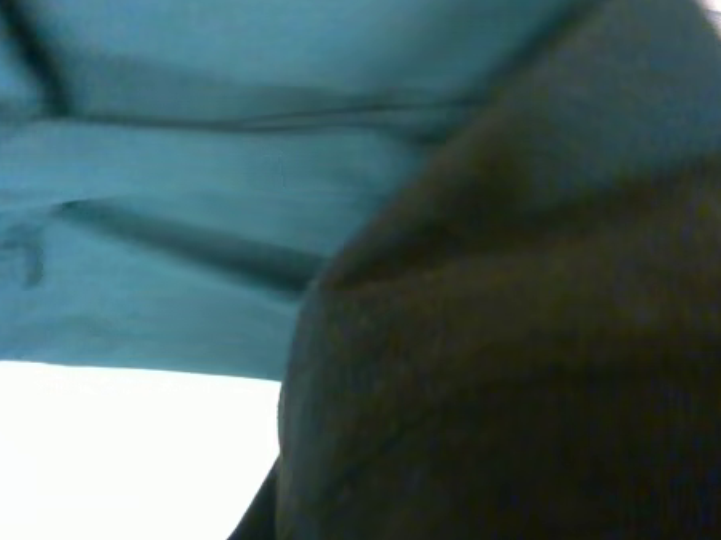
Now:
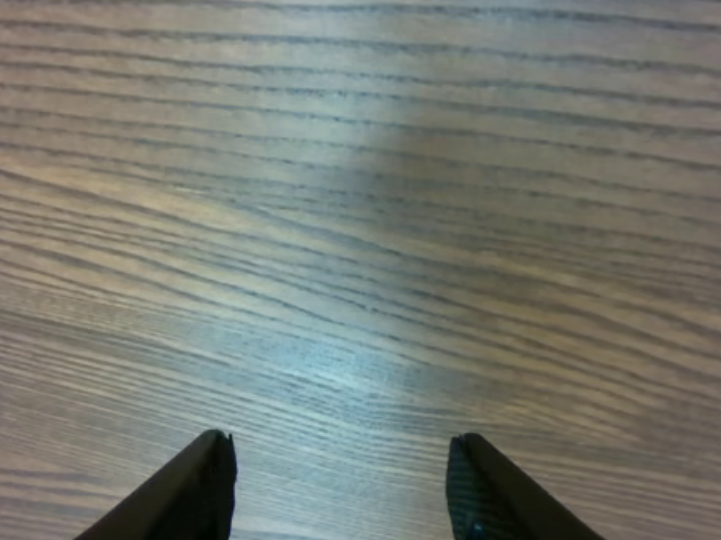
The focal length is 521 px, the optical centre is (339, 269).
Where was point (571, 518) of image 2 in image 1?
on the gripper
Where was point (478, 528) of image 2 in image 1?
on the gripper
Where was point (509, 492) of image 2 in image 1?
on the gripper
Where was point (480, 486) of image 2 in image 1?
on the gripper
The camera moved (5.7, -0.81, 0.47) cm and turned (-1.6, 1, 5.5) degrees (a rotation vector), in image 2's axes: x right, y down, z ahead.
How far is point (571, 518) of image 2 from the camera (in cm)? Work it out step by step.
Same point in image 1: it moves with the camera, so can't triangulate
Estimated depth ≈ 6.2 cm
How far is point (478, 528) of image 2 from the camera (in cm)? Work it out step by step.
Same point in image 1: it moves with the camera, so can't triangulate
Estimated depth ≈ 8.0 cm
